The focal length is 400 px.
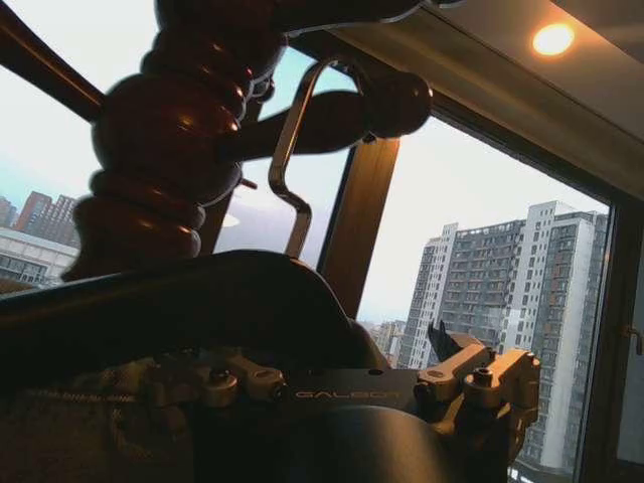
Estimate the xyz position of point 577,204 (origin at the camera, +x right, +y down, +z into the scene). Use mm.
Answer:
(1195, -180, 1781)

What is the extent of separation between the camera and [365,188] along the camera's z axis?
136.2 centimetres

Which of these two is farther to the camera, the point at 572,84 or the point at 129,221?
the point at 572,84

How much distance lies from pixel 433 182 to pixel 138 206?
143.4 cm

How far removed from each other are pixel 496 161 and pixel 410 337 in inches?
32.57

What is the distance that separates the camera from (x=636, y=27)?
1.030 m

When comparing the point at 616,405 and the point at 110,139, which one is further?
the point at 616,405

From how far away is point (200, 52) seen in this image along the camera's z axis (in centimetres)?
21.9

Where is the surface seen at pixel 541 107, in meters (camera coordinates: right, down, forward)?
(0.881, -0.532, 1.516)

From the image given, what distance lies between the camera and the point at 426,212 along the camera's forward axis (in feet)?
4.905

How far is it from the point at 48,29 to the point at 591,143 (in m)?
2.004

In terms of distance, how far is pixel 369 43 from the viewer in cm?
133.2

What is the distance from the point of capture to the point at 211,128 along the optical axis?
0.218m

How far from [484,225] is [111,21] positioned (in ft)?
4.925

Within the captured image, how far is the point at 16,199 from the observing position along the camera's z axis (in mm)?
1101

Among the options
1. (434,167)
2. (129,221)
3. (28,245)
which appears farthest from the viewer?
(434,167)

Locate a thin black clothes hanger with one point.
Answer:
[192,292]

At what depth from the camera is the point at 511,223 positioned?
1.649 metres
